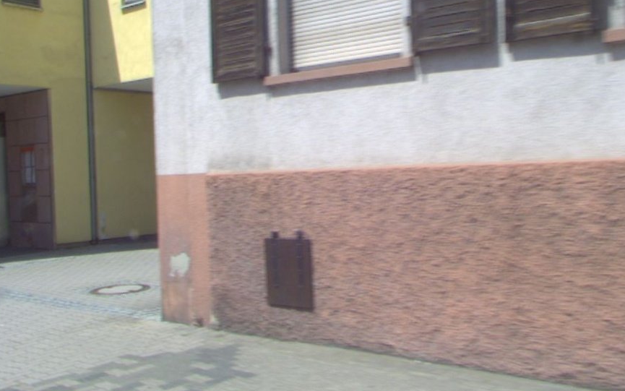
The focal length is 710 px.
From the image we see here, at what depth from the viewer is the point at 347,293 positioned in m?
5.65

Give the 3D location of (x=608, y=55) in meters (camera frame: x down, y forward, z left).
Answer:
(-0.85, 4.36, -1.86)

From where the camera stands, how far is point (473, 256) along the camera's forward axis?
4.94 m

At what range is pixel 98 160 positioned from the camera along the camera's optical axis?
1478 centimetres

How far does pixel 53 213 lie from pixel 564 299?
38.5 ft

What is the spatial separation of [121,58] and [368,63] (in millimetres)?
9574

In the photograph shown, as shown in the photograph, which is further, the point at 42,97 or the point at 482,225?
the point at 42,97

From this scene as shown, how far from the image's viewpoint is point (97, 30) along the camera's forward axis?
14641 mm

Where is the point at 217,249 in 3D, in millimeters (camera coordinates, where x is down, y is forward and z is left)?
(484, 6625, 865)

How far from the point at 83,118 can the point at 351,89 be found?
1013 centimetres

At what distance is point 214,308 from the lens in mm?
6743

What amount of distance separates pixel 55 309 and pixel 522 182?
5818 millimetres

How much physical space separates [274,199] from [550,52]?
8.56 ft

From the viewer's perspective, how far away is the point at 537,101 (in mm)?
4673

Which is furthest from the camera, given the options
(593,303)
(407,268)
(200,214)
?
(200,214)

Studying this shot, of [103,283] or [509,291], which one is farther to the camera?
[103,283]

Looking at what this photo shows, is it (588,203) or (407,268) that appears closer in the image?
(588,203)

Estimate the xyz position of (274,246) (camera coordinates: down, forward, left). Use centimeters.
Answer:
(43, 612, 32)

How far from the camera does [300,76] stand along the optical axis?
5.89 meters

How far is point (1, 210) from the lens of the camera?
15.2 m

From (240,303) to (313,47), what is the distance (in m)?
2.30

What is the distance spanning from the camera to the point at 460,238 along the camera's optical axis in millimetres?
5007

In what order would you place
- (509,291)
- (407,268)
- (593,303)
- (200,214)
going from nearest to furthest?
(593,303), (509,291), (407,268), (200,214)
